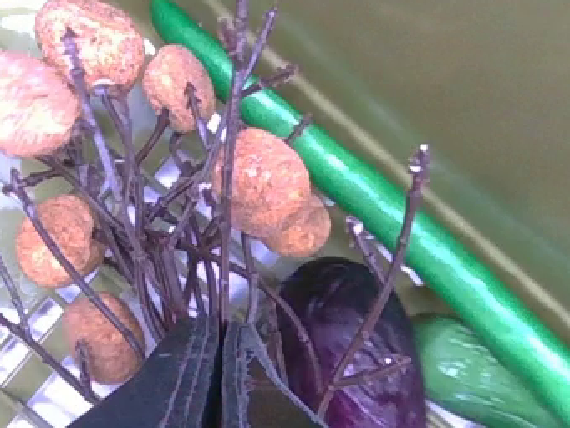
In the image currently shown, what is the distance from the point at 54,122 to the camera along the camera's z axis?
0.17 meters

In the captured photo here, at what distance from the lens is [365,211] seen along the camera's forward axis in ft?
0.70

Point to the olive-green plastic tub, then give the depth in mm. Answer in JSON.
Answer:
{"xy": [565, 27], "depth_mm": 137}

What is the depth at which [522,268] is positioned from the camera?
214mm

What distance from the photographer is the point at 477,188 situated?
0.20m

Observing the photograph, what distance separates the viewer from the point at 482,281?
21.6 centimetres

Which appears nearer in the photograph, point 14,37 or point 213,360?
point 213,360

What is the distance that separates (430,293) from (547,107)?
8.6 cm

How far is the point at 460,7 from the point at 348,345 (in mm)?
91

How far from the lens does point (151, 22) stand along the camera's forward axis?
22.5cm

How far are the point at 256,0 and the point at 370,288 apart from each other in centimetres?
8.4

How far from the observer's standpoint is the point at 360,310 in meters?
0.20

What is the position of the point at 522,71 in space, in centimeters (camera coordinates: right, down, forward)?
(4.8, -2.9, 15.2)

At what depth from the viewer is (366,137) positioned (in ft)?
0.69

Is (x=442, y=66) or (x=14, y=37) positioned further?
(x=14, y=37)

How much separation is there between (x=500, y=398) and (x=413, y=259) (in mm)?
50

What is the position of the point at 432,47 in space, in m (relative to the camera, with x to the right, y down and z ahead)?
(0.032, -0.036, 0.163)

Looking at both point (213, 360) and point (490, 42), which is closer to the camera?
point (213, 360)
